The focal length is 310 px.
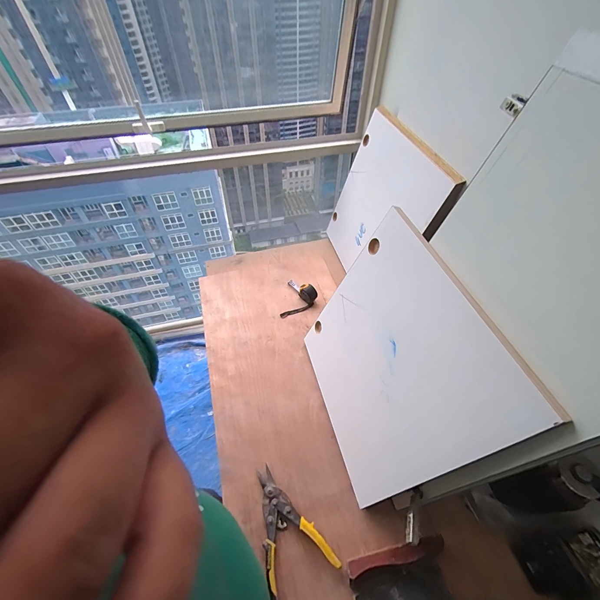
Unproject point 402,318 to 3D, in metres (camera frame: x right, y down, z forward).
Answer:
(0.236, 0.042, 0.705)

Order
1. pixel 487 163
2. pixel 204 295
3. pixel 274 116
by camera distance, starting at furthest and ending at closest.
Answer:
1. pixel 274 116
2. pixel 204 295
3. pixel 487 163

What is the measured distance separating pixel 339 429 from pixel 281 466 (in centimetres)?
16.5

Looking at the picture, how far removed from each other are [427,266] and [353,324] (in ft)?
0.72

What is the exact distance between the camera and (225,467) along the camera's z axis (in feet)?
2.33

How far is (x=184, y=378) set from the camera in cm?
156.2

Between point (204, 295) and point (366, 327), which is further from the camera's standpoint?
point (204, 295)

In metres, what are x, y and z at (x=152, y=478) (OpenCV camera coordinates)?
(-0.037, 0.044, 0.076)

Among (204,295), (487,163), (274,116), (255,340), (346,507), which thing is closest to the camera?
(487,163)

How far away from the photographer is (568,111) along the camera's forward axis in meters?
0.37

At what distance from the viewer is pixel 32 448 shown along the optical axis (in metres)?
0.06

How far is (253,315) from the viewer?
1.00m

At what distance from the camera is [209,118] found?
1129 millimetres

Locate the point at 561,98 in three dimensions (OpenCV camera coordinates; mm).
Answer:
(314, -242, 367)

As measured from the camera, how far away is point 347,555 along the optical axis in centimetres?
61.0

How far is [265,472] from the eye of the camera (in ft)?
2.31

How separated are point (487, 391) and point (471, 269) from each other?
26.4cm

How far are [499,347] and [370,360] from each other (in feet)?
0.89

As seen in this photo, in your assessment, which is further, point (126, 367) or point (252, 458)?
point (252, 458)

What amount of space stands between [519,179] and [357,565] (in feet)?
2.32

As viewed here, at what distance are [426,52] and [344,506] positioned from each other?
1.12 m

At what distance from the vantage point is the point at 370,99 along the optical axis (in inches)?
39.57
